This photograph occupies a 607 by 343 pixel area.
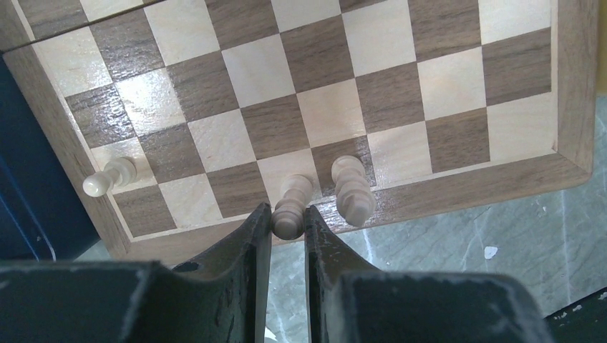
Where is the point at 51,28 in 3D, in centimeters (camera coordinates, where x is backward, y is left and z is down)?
(-15.5, 12.7, -7.4)

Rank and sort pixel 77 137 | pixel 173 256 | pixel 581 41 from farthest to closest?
pixel 173 256, pixel 77 137, pixel 581 41

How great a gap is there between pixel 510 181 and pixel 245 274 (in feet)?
0.53

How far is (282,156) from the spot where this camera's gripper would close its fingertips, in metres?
0.03

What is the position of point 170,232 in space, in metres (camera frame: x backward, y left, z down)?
(-0.191, 0.082, 0.037)

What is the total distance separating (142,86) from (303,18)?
9.1 cm

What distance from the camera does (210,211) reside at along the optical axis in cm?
18.4

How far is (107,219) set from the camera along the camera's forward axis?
0.19m

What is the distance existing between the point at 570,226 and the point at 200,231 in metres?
0.24

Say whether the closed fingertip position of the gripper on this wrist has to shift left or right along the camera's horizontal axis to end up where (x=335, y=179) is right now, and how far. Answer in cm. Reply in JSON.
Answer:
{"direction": "right", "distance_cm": 2.4}

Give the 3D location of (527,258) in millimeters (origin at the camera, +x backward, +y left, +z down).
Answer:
(-209, -154, 58)

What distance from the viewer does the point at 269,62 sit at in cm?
15.4

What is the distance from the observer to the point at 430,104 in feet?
0.51

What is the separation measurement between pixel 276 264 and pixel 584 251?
209 millimetres

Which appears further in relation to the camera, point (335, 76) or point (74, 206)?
point (74, 206)

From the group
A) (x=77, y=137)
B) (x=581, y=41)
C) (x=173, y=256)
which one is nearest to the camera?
(x=581, y=41)

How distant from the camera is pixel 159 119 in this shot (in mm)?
167

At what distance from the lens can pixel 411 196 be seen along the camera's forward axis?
0.570 feet

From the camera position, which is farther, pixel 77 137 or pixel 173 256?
pixel 173 256

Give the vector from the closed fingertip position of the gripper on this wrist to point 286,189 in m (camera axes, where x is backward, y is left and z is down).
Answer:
(-0.018, 0.003, -0.009)

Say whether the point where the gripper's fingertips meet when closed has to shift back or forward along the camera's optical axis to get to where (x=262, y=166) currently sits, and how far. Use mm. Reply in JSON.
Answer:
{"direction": "forward", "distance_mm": 24}

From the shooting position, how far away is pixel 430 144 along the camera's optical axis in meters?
0.16

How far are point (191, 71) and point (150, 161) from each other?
57mm

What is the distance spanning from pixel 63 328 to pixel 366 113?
149 millimetres

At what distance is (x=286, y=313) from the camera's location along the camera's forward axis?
23.7 cm

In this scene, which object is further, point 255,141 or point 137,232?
point 137,232

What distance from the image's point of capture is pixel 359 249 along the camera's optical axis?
214mm
